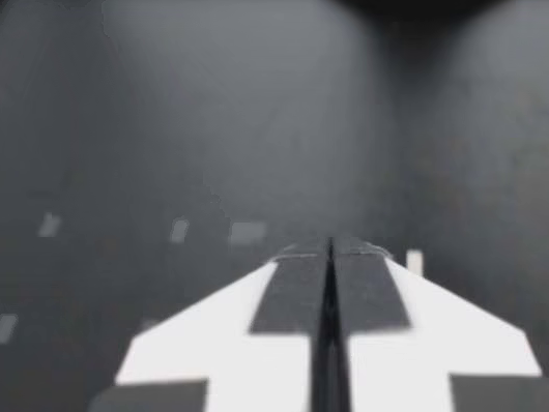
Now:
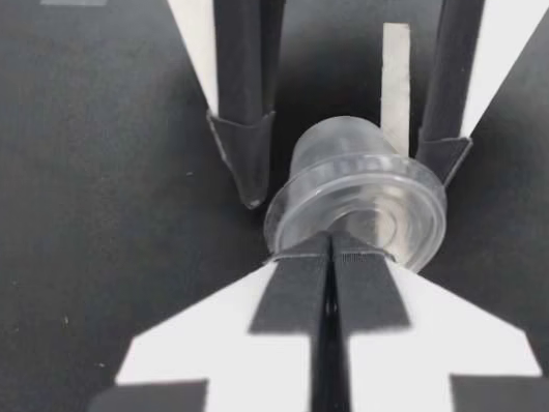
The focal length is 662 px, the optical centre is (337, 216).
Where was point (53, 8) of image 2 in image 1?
[235, 246]
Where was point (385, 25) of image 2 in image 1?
[409, 253]
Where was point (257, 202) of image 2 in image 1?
hidden
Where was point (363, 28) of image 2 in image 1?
[397, 255]
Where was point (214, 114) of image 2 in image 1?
hidden
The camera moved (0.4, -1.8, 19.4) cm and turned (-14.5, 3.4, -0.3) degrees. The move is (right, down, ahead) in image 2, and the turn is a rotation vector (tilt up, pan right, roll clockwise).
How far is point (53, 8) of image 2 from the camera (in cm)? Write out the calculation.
Match in image 1: (235, 246)
Lens distortion: small
Corrected for the turn = (235, 246) rotated by (14.5, -3.4, 0.3) degrees = (192, 75)
Disparity in x = 192 - 53 = 139 px
Pixels from centre = 192 - 337 = -145 px
Depth = (focal length * move right - pixels from centre * move ahead) / disparity = (662 * 0.4 - (-145) * 19.4) / 139 = (264.8 - (-2813)) / 139 = 3077.8 / 139 = 22.1 cm
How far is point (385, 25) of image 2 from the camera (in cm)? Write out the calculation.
Match in image 1: (409, 253)
Lens distortion: small
Corrected for the turn = (409, 253) rotated by (14.5, -3.4, 0.3) degrees = (370, 84)
Disparity in y = 84 - 25 = 59 px
Pixels from centre = 84 - 216 = -132 px
Depth = (focal length * move down - pixels from centre * move ahead) / disparity = (662 * (-1.8) - (-132) * 19.4) / 59 = (-1191.6 - (-2560.8)) / 59 = 1369.2 / 59 = 23.2 cm
